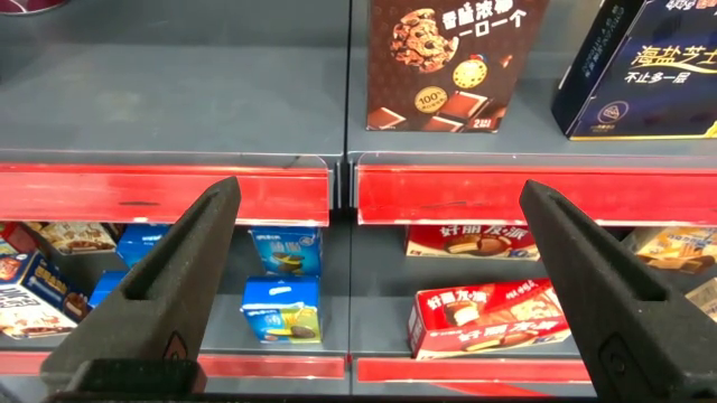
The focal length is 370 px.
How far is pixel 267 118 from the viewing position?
261 millimetres

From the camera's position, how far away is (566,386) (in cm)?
55.3

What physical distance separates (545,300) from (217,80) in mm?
473

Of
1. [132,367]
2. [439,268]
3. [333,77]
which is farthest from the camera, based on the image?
[439,268]

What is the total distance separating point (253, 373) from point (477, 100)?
1.685 ft

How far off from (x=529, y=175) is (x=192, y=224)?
20.8 cm

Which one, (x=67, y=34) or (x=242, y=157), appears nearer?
(x=242, y=157)

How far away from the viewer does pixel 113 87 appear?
0.933 feet

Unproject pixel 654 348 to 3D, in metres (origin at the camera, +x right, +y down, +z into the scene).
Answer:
(0.056, 0.028, 0.068)

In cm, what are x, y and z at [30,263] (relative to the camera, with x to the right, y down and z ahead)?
(-40.8, 8.0, 45.8)

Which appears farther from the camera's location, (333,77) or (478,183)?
(333,77)

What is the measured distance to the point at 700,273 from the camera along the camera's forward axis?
2.064ft

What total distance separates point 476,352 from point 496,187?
1.279ft

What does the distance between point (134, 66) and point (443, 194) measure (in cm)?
27.0

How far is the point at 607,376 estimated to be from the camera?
3.20 inches

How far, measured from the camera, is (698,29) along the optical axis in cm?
19.2

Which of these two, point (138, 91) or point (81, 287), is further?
point (81, 287)

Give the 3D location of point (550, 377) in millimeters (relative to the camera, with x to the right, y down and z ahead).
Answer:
(297, 271, 551)

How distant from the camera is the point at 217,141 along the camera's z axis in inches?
9.67

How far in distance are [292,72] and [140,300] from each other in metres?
0.253

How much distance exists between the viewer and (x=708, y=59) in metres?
0.205

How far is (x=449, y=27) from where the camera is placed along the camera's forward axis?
0.646 feet

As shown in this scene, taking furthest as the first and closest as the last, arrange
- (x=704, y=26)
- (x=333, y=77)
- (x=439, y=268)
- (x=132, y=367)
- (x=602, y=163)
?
(x=439, y=268) > (x=333, y=77) > (x=602, y=163) > (x=704, y=26) > (x=132, y=367)
